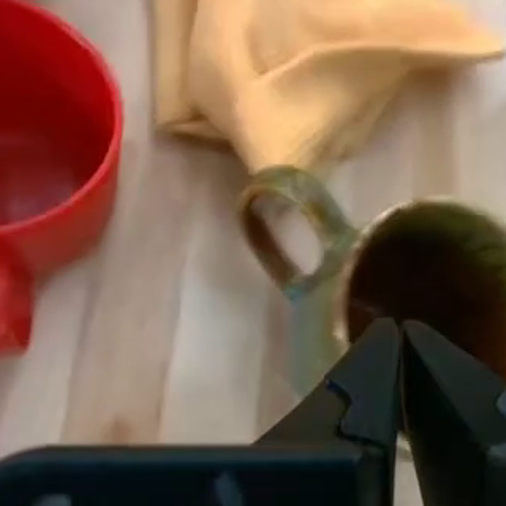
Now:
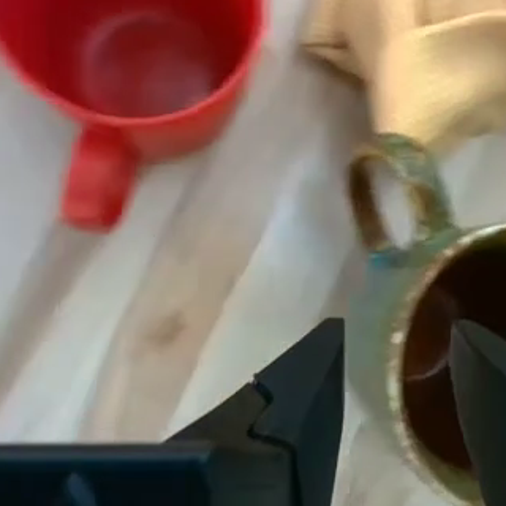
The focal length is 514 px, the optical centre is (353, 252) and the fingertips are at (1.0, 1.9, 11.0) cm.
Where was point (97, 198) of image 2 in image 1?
[0, 316]
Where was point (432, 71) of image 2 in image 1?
[285, 111]
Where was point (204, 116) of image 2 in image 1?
[86, 205]
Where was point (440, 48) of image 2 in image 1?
[285, 89]
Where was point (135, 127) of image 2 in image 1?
[19, 231]
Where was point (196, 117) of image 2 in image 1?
[79, 206]
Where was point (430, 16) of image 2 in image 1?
[266, 66]
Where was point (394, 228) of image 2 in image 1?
[301, 260]
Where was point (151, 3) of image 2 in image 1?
out of view
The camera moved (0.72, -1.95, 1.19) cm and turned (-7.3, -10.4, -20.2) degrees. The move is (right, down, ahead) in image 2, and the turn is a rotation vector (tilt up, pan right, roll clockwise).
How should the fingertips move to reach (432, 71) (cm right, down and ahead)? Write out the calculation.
Match in image 1: (285, 111)
Lens distortion: small
Without the rotation = (285, 111) rotated by (7.3, 10.4, 20.2) degrees = (443, 39)
Disparity in y = 39 - 71 = -32 px
Pixels from centre = 39 - 252 = -213 px
Depth = (focal length * move down - pixels from centre * move ahead) / disparity = (514 * (-1.95) - (-213) * 1.19) / (-32) = (-1002.3 - (-253.47)) / (-32) = -748.83 / (-32) = 23.4 cm
Right of the camera = (x - centre x) * depth / focal length = (432 - 353) * 23.4 / 514 = 3.6 cm
Down from the camera = (y - centre y) * depth / focal length = (71 - 252) * 23.4 / 514 = -8.2 cm
Offset = (right, down, depth) - fingertips = (3.6, -8.2, 23.4) - (1.0, 1.9, 11.0) = (2.6, -10.1, 12.4) cm
Between the fingers? no
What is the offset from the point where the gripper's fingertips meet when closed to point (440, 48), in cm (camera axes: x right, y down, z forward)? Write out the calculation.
Match in image 1: (285, 89)
Lens distortion: small
Without the rotation = (285, 89) rotated by (7.3, 10.4, 20.2) degrees = (451, 16)
Disparity in y = 16 - 48 = -32 px
Pixels from centre = 16 - 252 = -236 px
Depth = (focal length * move down - pixels from centre * move ahead) / disparity = (514 * (-1.95) - (-236) * 1.19) / (-32) = (-1002.3 - (-280.84)) / (-32) = -721.46 / (-32) = 22.5 cm
Right of the camera = (x - centre x) * depth / focal length = (440 - 353) * 22.5 / 514 = 3.8 cm
Down from the camera = (y - centre y) * depth / focal length = (48 - 252) * 22.5 / 514 = -8.9 cm
Offset = (right, down, depth) - fingertips = (3.8, -8.9, 22.5) - (1.0, 1.9, 11.0) = (2.8, -10.8, 11.5) cm
Between the fingers? no
